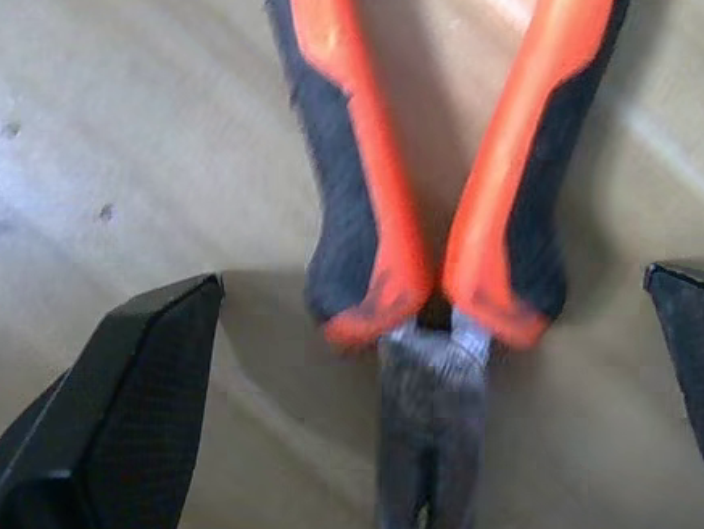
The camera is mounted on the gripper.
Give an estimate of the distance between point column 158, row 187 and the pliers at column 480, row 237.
5.4 cm

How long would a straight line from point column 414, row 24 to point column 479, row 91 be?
1.5 cm

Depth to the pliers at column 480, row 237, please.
8.8 cm

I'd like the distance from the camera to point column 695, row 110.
10.0 cm

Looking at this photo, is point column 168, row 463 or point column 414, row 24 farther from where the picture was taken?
point column 414, row 24

